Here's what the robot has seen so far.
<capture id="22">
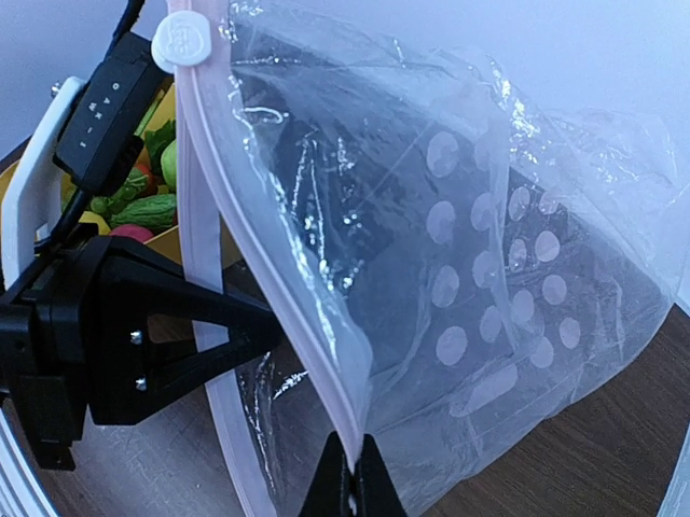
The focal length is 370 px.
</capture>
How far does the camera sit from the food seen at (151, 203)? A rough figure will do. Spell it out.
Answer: Thirty-six centimetres
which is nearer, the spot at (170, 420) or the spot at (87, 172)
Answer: The spot at (87, 172)
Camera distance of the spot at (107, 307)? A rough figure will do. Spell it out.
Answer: Ten centimetres
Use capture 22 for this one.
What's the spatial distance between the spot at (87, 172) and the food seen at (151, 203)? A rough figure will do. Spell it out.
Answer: Thirty centimetres
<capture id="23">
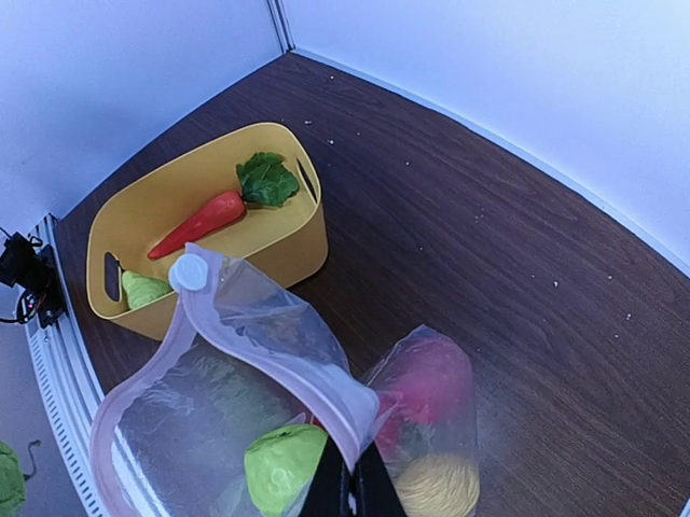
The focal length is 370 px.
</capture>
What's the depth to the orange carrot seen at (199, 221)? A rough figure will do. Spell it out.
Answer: Fifty centimetres
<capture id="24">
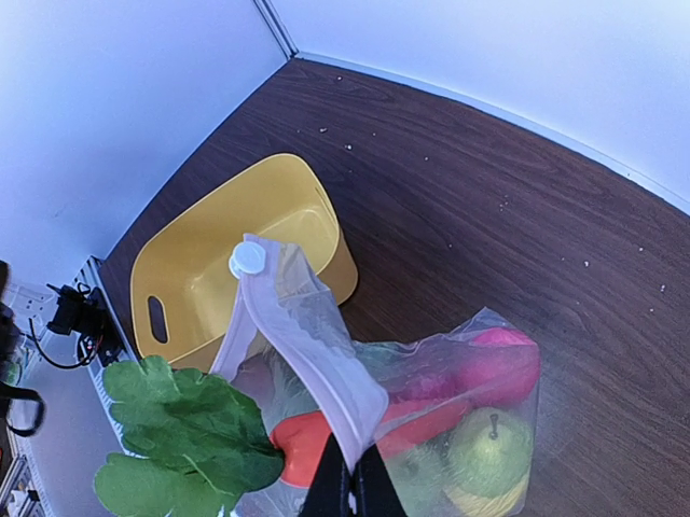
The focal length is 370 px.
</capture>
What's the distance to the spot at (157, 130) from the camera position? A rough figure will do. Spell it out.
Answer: Seventy-three centimetres
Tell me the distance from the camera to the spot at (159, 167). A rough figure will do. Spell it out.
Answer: Seventy-eight centimetres
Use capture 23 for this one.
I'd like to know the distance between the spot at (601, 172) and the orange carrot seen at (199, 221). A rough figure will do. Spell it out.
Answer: Sixty centimetres
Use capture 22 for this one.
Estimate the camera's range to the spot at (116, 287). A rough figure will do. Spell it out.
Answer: Ten centimetres
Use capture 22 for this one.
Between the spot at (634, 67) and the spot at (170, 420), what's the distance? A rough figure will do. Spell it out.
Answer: Sixty-two centimetres
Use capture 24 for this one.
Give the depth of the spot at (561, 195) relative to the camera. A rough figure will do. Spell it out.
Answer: Forty-four centimetres
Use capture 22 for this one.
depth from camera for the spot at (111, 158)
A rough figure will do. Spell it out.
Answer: Nine centimetres
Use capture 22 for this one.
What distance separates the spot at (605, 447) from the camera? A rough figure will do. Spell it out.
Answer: Twenty-nine centimetres
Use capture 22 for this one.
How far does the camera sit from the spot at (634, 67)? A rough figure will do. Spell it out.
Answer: Twenty-nine centimetres
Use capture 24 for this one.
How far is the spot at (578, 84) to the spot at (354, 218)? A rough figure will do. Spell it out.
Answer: Thirty-eight centimetres
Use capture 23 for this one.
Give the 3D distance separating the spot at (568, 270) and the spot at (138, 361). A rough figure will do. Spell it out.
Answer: Fifty-nine centimetres
